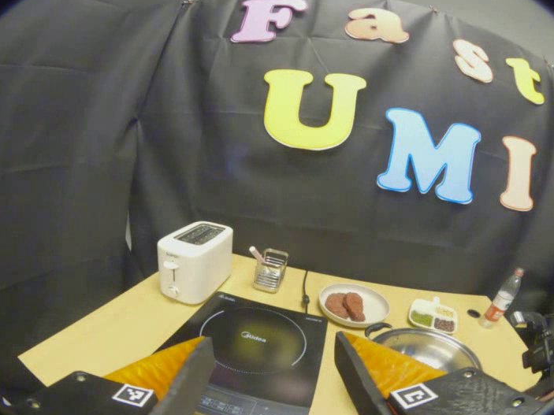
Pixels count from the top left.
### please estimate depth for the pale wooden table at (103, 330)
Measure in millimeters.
About 415 millimeters from the camera.

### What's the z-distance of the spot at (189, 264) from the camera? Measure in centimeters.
The depth is 57.6 centimeters.

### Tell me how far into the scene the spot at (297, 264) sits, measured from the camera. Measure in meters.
Maybe 0.968 meters.

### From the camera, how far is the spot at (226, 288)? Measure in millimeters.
731 millimeters from the camera.

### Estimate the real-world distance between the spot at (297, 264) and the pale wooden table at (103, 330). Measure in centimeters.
Looks like 74.0 centimeters.

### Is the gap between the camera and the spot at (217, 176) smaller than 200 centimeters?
Yes.

